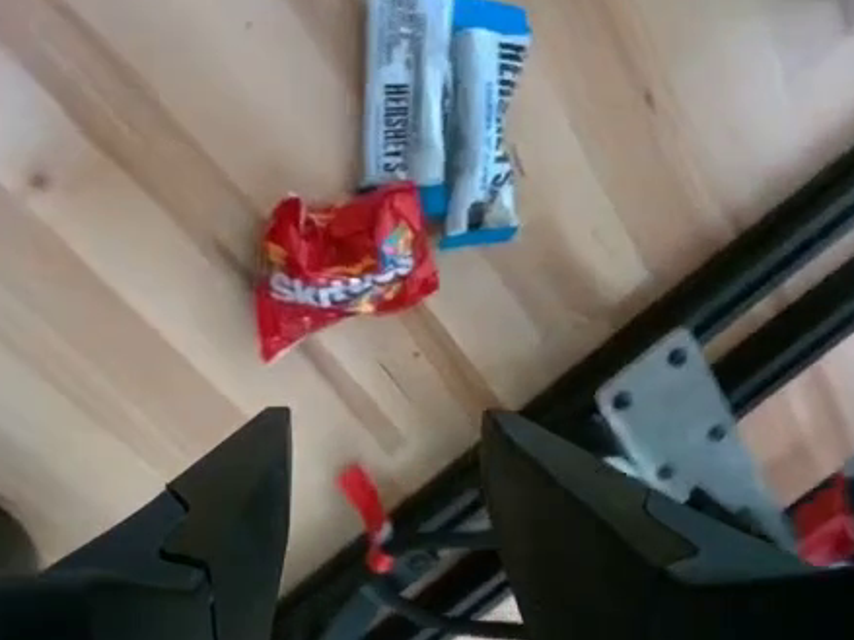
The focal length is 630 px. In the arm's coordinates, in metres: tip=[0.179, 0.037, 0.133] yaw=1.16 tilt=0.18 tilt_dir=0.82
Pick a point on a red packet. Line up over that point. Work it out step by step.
Red packet: pixel (347, 269)
Where the gripper would land: (316, 249)
Offset right in the picture ≈ 0.011 m
Offset up in the picture ≈ -0.007 m
Picture right, in the arm's axes = (cos(yaw), sin(yaw)) = (cos(1.16), sin(1.16)) = (0.399, 0.917)
Picture up, in the arm's axes = (-sin(yaw), cos(yaw)) = (-0.917, 0.399)
Move = offset right × picture right + offset up × picture up = 0.011 × (0.399, 0.917) + (-0.007) × (-0.917, 0.399) = (0.011, 0.007) m
Goal = tip + move = (0.179, 0.037) + (0.011, 0.007) = (0.190, 0.044) m
Length of the move = √(0.011² + 0.007²) = 0.013 m
Lined up before moving (within 0.02 m)? 0.013 < 0.02, so yes
